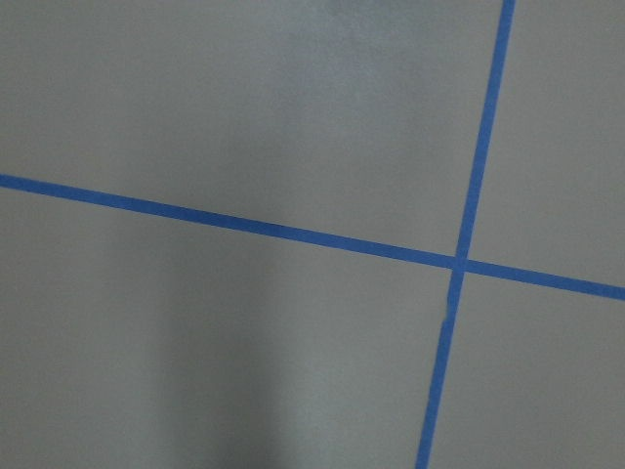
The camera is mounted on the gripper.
[request] Checking: how far is the spot at pixel (578, 216) from my camera right now? Tell me briefly.
[reply] Roughly 0.354 meters.
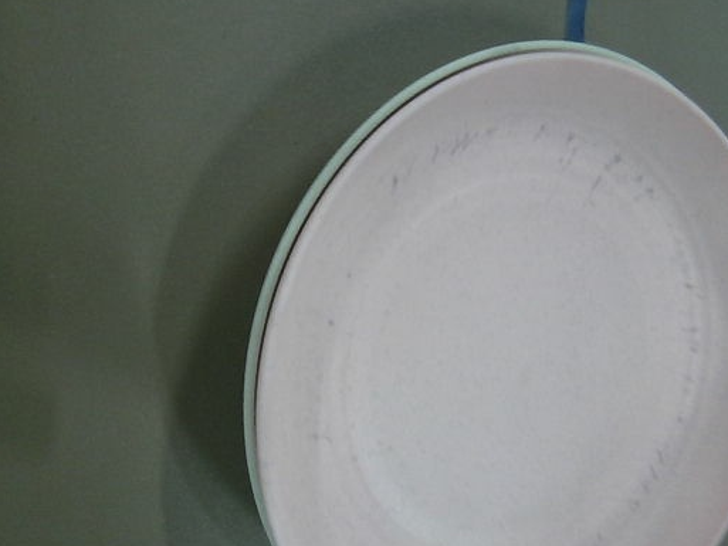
[request] Checking: how far is the spot at pixel (3, 187) from my camera right now? Tell me briefly.
[reply] Roughly 0.176 meters.
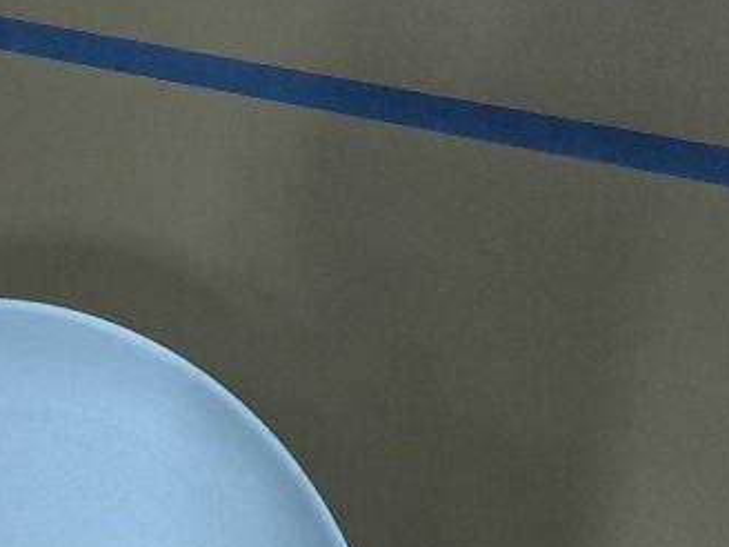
[request] Checking: how far is the spot at pixel (343, 339) from my camera right now? Tell me briefly.
[reply] Roughly 0.293 meters.
